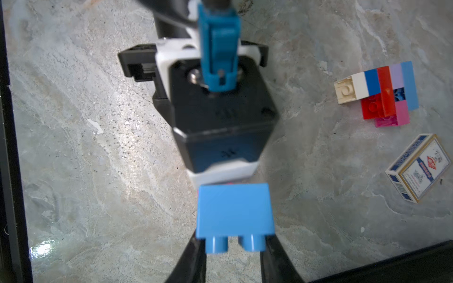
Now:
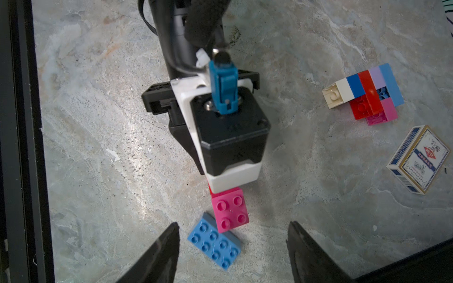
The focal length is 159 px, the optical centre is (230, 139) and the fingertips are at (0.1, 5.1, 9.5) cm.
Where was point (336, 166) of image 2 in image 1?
[335, 165]
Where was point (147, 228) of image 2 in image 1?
[131, 208]
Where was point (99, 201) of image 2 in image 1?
[79, 176]
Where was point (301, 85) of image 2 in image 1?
[313, 73]
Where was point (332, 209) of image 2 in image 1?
[324, 208]
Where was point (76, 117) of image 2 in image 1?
[52, 78]
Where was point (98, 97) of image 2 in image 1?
[78, 56]
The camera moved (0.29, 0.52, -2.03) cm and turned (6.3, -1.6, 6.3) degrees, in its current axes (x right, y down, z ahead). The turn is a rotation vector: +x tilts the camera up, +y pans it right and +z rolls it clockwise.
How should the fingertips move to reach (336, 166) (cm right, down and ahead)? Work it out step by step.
Match in image 1: (335, 165)
Lens distortion: small
With the camera's turn undone = (335, 165) rotated by (-6.3, 1.6, -6.3) degrees = (347, 171)
Disparity in x = 347 - 336 = 11 px
Pixels from centre = 347 - 230 = 117 px
Depth = (focal length · move right - pixels from centre · move ahead) / disparity = (159 · 0.29 - 117 · (-2.03)) / 11 = (46.11 - (-237.51)) / 11 = 283.62 / 11 = 25.8 cm
Right of the camera ≈ 17.0 cm
Down from the camera ≈ 4.1 cm
Offset = (right, down, depth) - fingertips = (17.0, 4.1, 25.8) - (0.1, 5.1, 9.5) = (16.9, -1.0, 16.3) cm
Is that point where the fingertips would close? no
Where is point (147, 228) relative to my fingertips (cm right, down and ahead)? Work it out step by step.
Match in image 1: (131, 208)
Lens distortion: small, but non-square pixels can throw off triangulation
Depth ≈ 21.5 cm
Right of the camera ≈ -11.3 cm
Down from the camera ≈ 11.2 cm
Offset = (right, down, depth) - fingertips = (-11.3, 11.2, 21.5) - (0.1, 5.1, 9.5) = (-11.4, 6.1, 12.0) cm
Is that point where the fingertips would close? no
